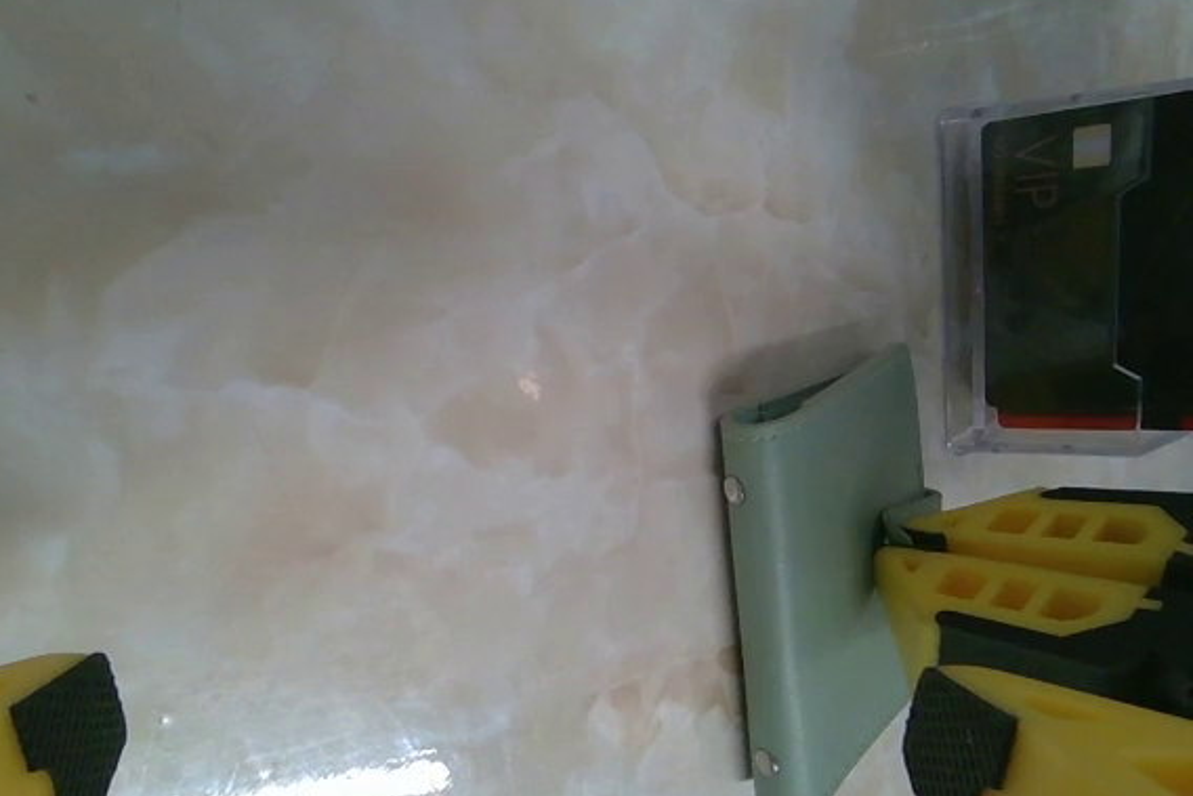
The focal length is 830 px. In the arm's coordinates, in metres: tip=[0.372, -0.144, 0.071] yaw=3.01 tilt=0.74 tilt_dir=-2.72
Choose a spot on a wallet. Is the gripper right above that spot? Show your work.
Wallet: at (820, 582)
Going straight down, the gripper lands at: (305, 577)
Offset right in the picture: about 0.122 m
Offset up in the picture: about -0.019 m
Picture right, in the arm's axes = (cos(yaw), sin(yaw)) = (cos(3.01), sin(3.01)) = (-0.991, 0.131)
Picture up, in the arm's axes = (-sin(yaw), cos(yaw)) = (-0.131, -0.991)
Move = offset right * picture right + offset up * picture up = 0.122 * (-0.991, 0.131) + (-0.019) * (-0.131, -0.991) = (-0.118, 0.035) m
Goal = tip + move = (0.372, -0.144) + (-0.118, 0.035) = (0.254, -0.109) m
Distance to move = sqrt((-0.118)^2 + 0.035^2) = 0.123 m
Lined up (within 0.02 m)? 0.123 >= 0.02, so no
